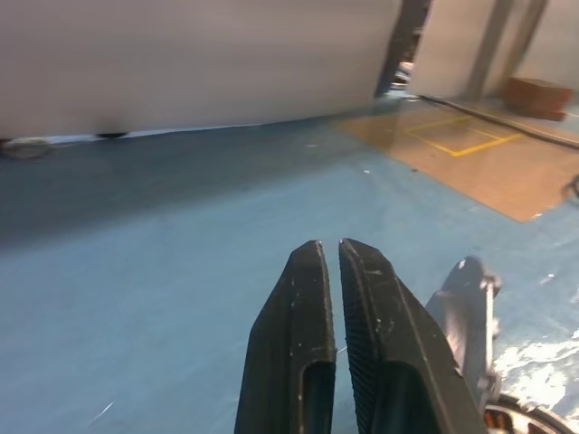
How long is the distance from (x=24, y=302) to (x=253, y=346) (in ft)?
0.847

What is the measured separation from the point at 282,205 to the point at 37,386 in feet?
0.854

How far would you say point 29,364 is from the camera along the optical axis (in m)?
0.208

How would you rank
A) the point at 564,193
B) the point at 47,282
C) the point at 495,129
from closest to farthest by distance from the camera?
the point at 47,282, the point at 564,193, the point at 495,129

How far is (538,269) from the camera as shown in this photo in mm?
333

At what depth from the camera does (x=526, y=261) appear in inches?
13.49

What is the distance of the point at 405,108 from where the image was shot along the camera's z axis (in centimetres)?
79.8

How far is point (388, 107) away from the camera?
2.600 ft

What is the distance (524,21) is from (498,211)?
26.89 inches

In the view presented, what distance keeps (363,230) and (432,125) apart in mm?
458

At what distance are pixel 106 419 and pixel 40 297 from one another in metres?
0.118

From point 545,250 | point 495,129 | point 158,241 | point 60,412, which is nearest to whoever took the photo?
point 60,412

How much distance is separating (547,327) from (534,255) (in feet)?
0.343

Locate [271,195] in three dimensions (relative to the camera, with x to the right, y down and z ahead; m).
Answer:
(-0.024, -0.030, 0.408)

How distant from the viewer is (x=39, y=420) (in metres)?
0.183

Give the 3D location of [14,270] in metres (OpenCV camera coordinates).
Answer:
(-0.217, 0.038, 0.272)

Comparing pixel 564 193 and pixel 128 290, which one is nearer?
pixel 128 290

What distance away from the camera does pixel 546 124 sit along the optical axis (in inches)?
30.66

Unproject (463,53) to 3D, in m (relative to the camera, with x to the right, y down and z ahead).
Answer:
(0.402, -0.399, 0.833)

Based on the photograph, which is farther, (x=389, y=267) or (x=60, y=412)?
(x=60, y=412)

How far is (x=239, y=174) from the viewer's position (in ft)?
1.457

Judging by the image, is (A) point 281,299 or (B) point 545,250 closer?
(A) point 281,299

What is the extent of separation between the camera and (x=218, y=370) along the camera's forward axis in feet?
0.713
